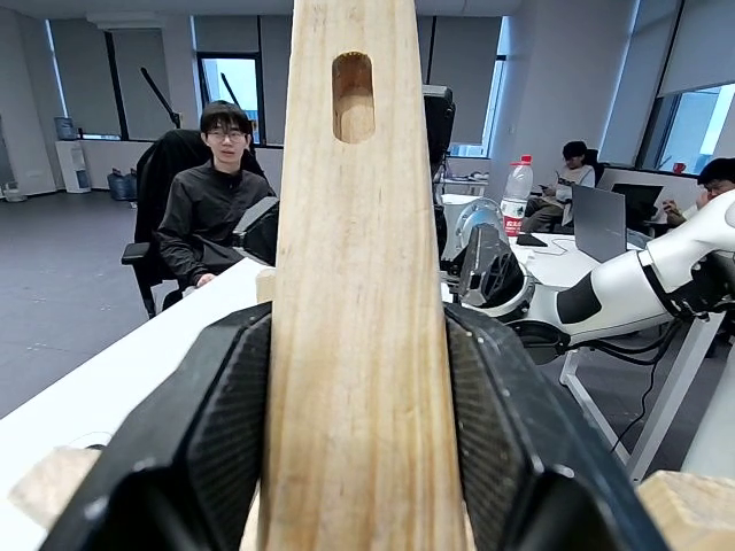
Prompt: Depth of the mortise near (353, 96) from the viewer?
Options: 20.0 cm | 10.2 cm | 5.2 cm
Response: 10.2 cm

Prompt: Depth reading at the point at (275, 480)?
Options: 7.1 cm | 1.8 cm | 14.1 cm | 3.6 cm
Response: 7.1 cm

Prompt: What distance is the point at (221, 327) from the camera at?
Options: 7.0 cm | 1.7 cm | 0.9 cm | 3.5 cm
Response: 7.0 cm

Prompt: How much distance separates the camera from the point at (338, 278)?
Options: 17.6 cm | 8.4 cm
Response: 8.4 cm

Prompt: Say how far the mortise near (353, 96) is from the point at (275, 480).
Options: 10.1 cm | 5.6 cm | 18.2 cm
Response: 10.1 cm

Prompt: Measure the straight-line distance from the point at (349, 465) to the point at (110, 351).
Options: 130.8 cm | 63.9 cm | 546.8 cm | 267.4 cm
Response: 63.9 cm

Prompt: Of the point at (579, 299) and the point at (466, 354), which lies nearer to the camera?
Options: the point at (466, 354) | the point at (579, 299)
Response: the point at (466, 354)

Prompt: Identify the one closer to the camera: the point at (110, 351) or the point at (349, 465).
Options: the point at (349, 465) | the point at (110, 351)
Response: the point at (349, 465)

